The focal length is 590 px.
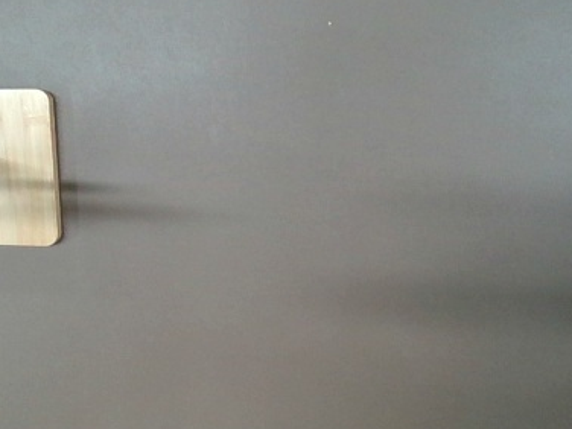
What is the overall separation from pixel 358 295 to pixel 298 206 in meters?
0.11

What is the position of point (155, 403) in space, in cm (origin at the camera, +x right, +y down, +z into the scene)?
(-14.4, 21.0, 63.3)

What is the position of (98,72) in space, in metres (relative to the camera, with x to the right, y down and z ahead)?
(-0.185, -0.139, 0.577)

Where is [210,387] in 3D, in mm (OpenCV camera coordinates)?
(-83, 189, 630)

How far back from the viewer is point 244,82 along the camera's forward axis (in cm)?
57.9

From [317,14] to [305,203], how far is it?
179 mm

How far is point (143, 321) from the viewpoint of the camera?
2.028 feet

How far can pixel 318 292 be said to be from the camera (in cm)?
61.2

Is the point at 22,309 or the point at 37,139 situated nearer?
the point at 37,139

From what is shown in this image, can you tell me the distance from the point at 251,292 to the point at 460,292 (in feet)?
0.70

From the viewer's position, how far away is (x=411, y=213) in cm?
60.0

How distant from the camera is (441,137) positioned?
23.13 inches

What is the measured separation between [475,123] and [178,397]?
0.42m

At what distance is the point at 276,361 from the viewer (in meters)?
0.62

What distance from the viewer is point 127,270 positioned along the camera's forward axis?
0.61m

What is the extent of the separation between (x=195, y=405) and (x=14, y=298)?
229 millimetres

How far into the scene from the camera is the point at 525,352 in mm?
623

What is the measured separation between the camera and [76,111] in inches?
22.95

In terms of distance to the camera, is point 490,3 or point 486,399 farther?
point 486,399

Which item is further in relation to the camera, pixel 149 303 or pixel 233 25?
pixel 149 303

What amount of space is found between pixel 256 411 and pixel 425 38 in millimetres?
418
